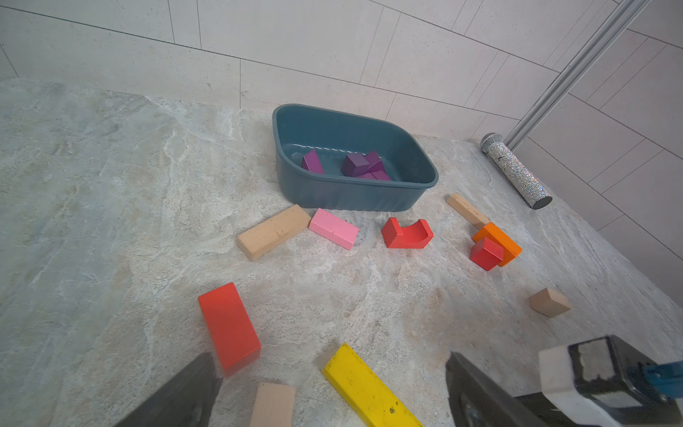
1. what depth is the yellow wooden bar @ <370, 391> at
Write numbers in words.
twenty-one centimetres
2. Along the viewing direction, how far away is the red wooden block @ <229, 325>? Write numbers in words.
twenty centimetres
3. Quick check: how far is the yellow wooden bar @ <370, 391> from the red wooden block @ <229, 325>? Write numbers in words.
thirteen centimetres
4. distance from camera to the spot at <535, 190>? Write numbers in words.
fifty-three centimetres
5. whats closer to the camera the spot at <388, 254> or the spot at <339, 45>
the spot at <388, 254>
6. Which one is less deep in the scene, the spot at <331, 291> or the spot at <453, 390>?
the spot at <453, 390>
7. Say whether the spot at <301, 147> is located less than 80 centimetres from the camera that shot this. Answer yes or no.
yes
